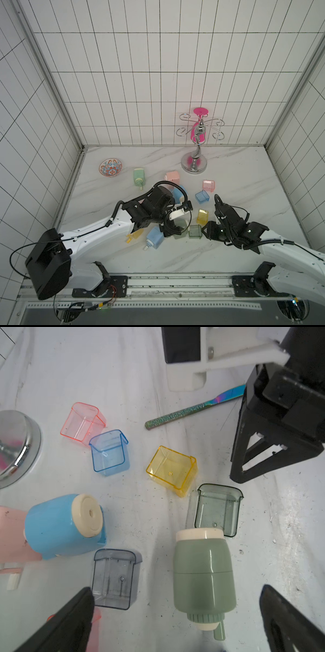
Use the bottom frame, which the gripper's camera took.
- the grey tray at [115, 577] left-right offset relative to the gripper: 2.8 in to the left.
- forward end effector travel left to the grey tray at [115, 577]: 4.1 in.
